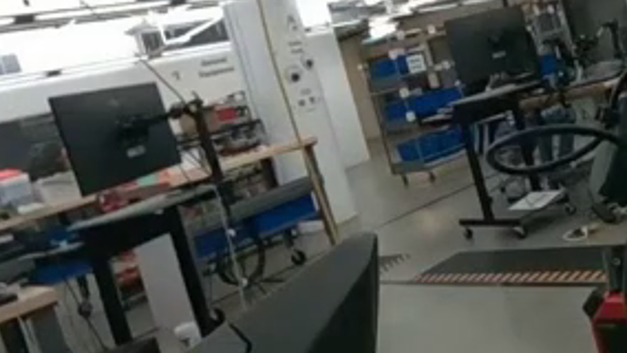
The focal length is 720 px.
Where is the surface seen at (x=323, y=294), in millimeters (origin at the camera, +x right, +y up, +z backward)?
(2, -13, -84)

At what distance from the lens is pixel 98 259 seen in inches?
128.76

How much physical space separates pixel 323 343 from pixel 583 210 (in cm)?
464.6

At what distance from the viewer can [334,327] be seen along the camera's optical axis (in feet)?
0.255

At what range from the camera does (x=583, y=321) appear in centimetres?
293.2

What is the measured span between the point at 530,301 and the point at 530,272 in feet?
1.101

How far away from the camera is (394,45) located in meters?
5.924

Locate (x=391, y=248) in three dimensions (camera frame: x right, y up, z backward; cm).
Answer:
(57.0, -50.4, -507.2)

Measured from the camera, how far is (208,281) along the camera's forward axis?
377.4 cm

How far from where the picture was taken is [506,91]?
4385 mm

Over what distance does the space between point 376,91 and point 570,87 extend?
1.784m

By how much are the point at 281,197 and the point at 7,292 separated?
6.870ft

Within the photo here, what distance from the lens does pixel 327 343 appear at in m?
0.075

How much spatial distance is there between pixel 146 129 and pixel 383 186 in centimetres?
301.3

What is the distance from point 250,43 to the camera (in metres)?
5.614

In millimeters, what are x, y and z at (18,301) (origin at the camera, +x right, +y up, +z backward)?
(-955, -408, -2589)

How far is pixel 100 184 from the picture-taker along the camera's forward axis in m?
3.095

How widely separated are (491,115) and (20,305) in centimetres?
294.6
